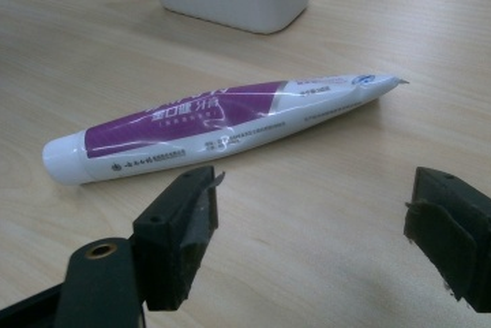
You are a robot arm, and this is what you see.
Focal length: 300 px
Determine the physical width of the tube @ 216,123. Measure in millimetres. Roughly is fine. About 36 mm.
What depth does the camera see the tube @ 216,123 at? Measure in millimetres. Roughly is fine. About 161 mm.
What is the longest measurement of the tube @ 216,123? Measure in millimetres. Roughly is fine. About 188 mm.
